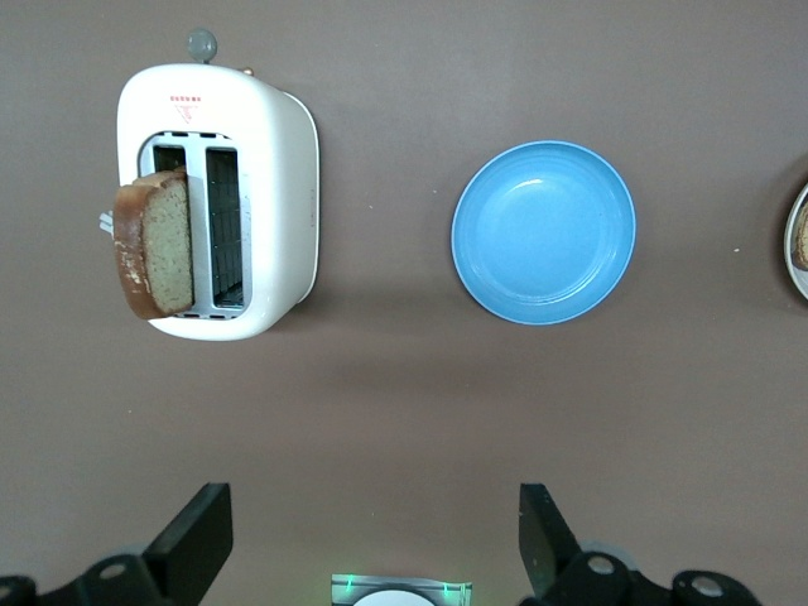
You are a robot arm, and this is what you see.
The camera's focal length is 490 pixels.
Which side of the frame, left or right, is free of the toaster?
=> right
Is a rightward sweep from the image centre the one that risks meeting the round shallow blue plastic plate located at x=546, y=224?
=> yes
